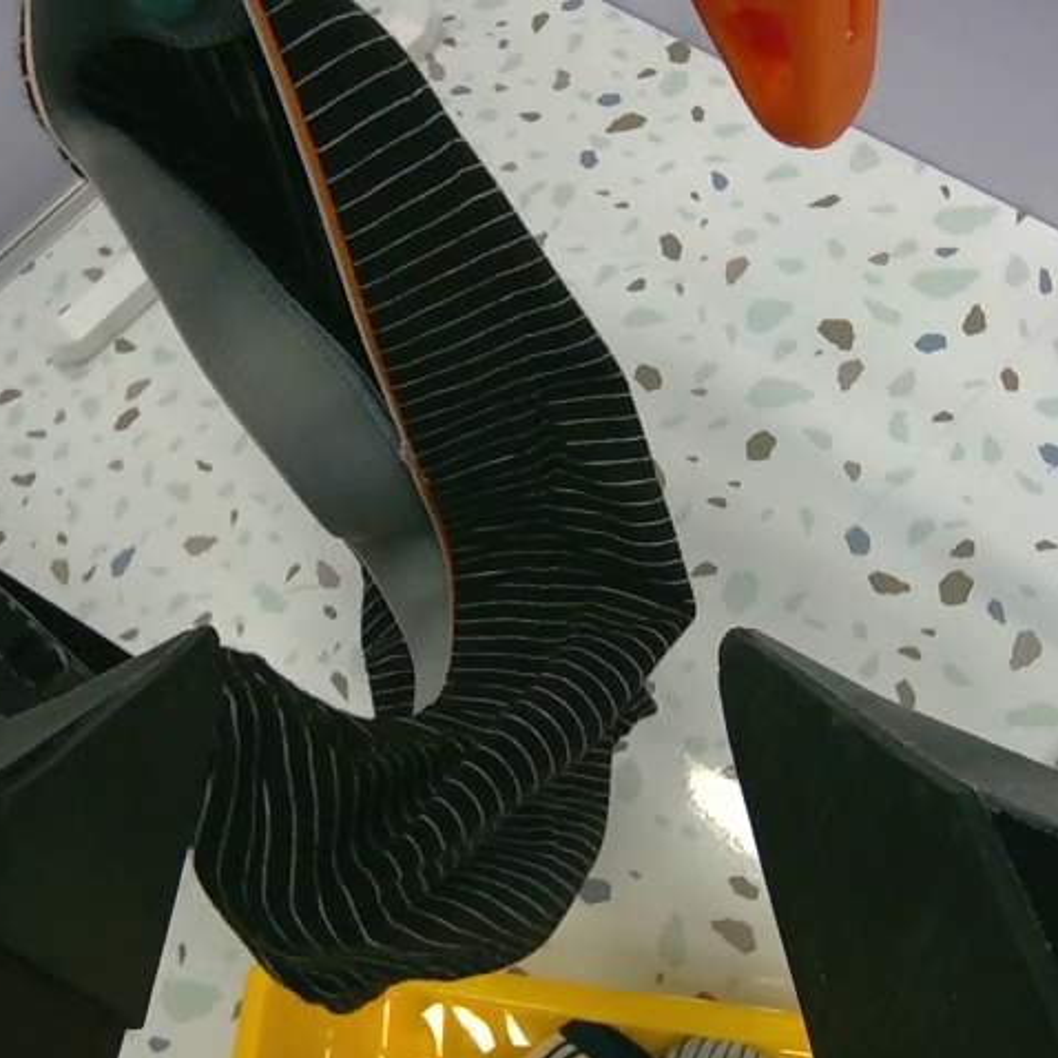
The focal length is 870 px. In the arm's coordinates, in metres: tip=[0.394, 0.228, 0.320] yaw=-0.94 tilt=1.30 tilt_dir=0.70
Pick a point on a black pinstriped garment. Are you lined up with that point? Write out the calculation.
Black pinstriped garment: at (399, 846)
Where the gripper would land if lowered vertically: (617, 830)
Offset right in the image ~ -0.020 m
Offset up in the image ~ -0.030 m
Image right, in the arm's axes = (cos(yaw), sin(yaw)) = (cos(-0.94), sin(-0.94)) = (0.590, -0.808)
Image up, in the arm's axes = (-sin(yaw), cos(yaw)) = (0.808, 0.590)
Move = offset right * image right + offset up * image up = -0.020 * (0.590, -0.808) + (-0.030) * (0.808, 0.590) = (-0.036, -0.002) m
Goal = tip + move = (0.394, 0.228) + (-0.036, -0.002) = (0.358, 0.226) m
Length of the move = sqrt((-0.036)**2 + (-0.002)**2) = 0.036 m
Lined up (within 0.02 m)? 0.036 >= 0.02, so no
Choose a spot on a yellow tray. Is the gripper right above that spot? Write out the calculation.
Yellow tray: at (279, 1028)
Where the gripper would land if lowered vertically: (617, 830)
Offset right in the image ~ -0.148 m
Offset up in the image ~ -0.085 m
Image right, in the arm's axes = (cos(yaw), sin(yaw)) = (cos(-0.94), sin(-0.94)) = (0.590, -0.808)
Image up, in the arm's axes = (-sin(yaw), cos(yaw)) = (0.808, 0.590)
Move = offset right * image right + offset up * image up = -0.148 * (0.590, -0.808) + (-0.085) * (0.808, 0.590) = (-0.156, 0.069) m
Goal = tip + move = (0.394, 0.228) + (-0.156, 0.069) = (0.238, 0.297) m
Length of the move = sqrt((-0.156)**2 + 0.069**2) = 0.171 m
Lined up (within 0.02 m)? 0.171 >= 0.02, so no
